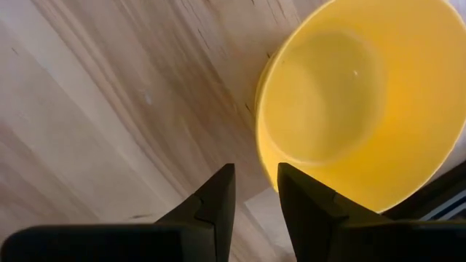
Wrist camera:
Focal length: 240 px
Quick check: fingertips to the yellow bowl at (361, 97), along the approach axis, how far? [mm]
Approx. 71mm.
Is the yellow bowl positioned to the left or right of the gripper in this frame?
Right.
